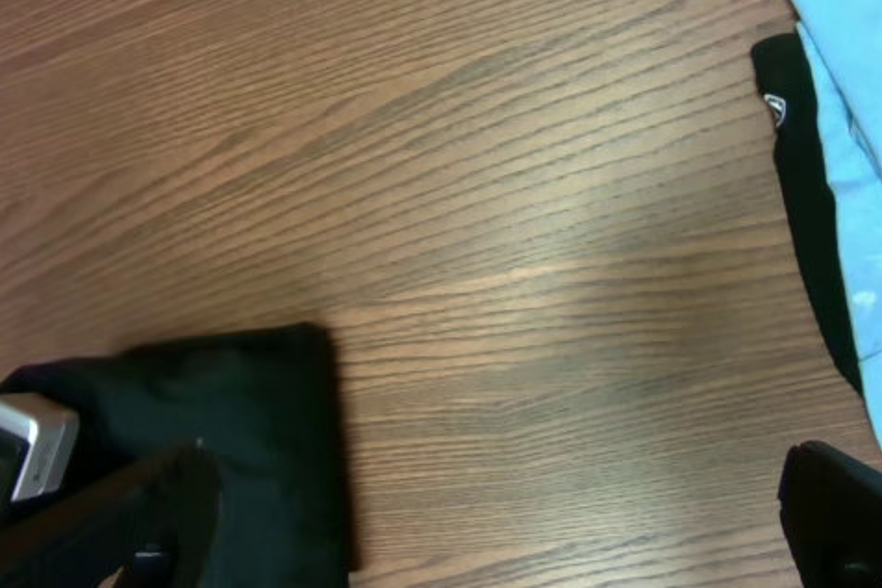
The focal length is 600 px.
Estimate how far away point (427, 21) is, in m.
0.335
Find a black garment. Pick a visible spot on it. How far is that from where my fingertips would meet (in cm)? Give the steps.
Where the fingertips would meet: at (497, 473), depth ≈ 9.5 cm
Black garment: at (777, 52), depth ≈ 28.9 cm
Forward = object depth − fingertip depth = 28.9 − 9.5 = 19.4 cm
Right of the fingertips ≈ 13.5 cm
Down from the fingertips ≈ -13.1 cm
Distance = √(forward² + right² + down²) = √(19.4² + 13.5² + (-13.1)²) = 27.0 cm
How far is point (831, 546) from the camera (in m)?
0.082
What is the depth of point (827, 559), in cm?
8.3
